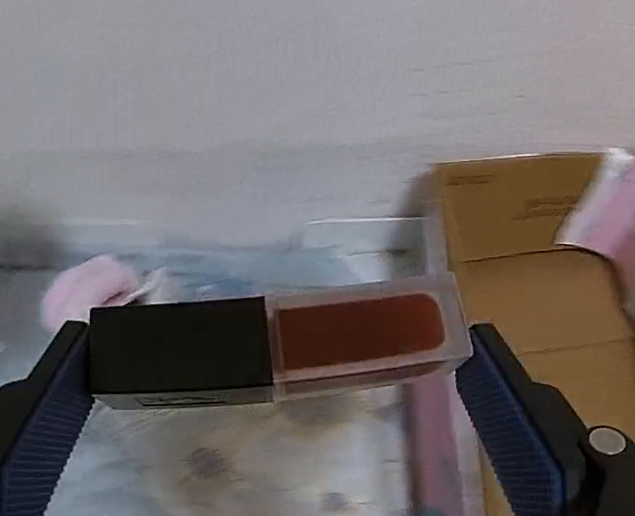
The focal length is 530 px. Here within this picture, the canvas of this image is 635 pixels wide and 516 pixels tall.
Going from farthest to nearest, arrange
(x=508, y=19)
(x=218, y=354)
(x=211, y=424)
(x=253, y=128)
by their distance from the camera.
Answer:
1. (x=211, y=424)
2. (x=253, y=128)
3. (x=508, y=19)
4. (x=218, y=354)

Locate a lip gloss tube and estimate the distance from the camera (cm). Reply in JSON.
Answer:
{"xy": [275, 350], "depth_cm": 10.5}

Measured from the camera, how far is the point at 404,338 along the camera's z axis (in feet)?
0.346

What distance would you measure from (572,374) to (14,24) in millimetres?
403

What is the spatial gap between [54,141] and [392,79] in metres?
0.206

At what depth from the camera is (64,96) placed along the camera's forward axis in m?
0.268

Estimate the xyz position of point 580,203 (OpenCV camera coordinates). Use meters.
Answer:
(0.178, -0.032, 0.327)

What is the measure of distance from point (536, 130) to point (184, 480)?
0.987ft

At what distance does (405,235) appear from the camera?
0.362m

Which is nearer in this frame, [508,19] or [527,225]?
[508,19]

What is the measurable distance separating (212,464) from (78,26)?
0.878 feet

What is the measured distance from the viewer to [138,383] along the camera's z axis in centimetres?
10.2

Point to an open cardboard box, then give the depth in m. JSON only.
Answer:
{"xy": [544, 292], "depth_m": 0.363}

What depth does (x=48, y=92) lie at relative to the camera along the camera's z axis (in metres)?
0.266

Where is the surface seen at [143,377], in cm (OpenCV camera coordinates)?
(-3.5, 2.5, 10.3)

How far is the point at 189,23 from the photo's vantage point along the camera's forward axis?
23.6 centimetres

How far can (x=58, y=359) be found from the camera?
0.304 feet

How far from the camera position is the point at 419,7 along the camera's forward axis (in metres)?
0.230

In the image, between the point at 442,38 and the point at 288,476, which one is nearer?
the point at 442,38
